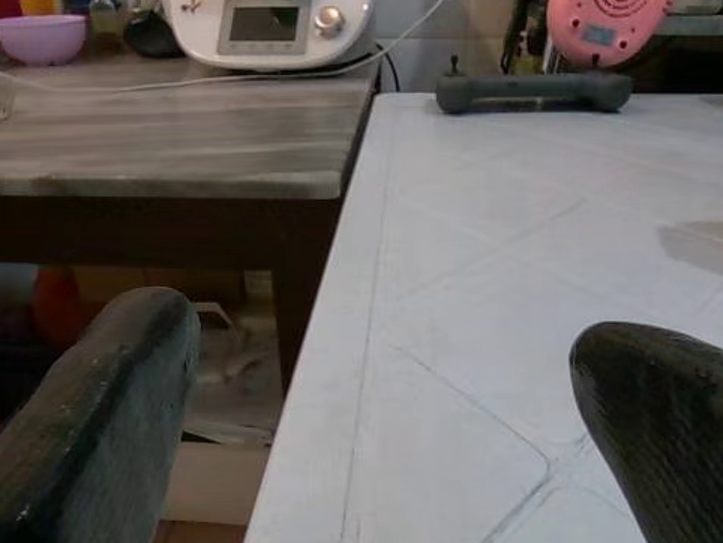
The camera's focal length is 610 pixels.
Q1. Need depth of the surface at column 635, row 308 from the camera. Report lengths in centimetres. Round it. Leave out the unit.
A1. 29

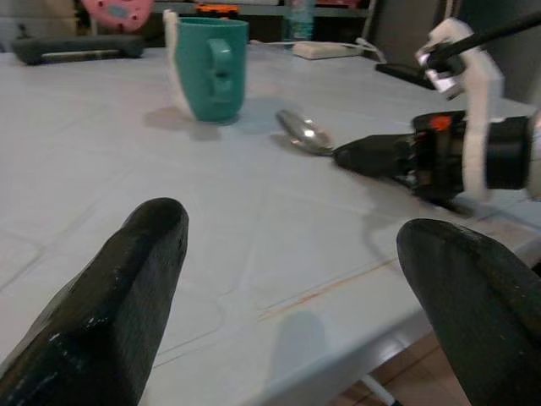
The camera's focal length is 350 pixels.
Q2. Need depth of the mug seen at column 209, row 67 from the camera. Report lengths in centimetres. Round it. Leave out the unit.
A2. 32

